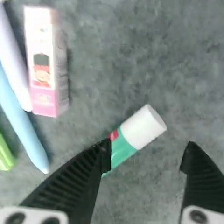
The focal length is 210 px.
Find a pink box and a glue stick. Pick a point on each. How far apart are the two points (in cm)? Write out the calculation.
Pink box: at (44, 86), depth ≈ 12.1 cm
Glue stick: at (132, 134), depth ≈ 12.7 cm
Difference in the image plane ≈ 5.8 cm
Depth difference = 12.7 - 12.1 = 0.6 cm
Total distance = √(difference in the image plane² + depth difference²) = √(5.8² + 0.6²) = 5.8 cm
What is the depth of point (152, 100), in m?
0.135
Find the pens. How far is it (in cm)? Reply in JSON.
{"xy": [4, 100], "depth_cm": 12.9}
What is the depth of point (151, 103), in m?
0.136
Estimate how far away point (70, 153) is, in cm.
15.3
